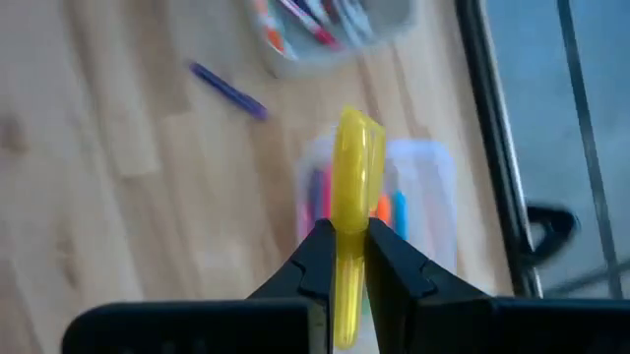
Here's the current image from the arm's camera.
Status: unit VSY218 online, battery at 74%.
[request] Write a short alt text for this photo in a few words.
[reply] Gripper holding a yellow marker above a wooden table
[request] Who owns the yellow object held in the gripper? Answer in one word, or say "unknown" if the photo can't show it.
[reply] Unknown
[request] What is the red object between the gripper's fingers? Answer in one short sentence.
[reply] The object between the gripper's fingers is yellow, not red, and it looks like a highlighter or marker.
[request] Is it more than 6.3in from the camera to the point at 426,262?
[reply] No
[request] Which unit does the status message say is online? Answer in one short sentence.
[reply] The unit that is online is VSY218.
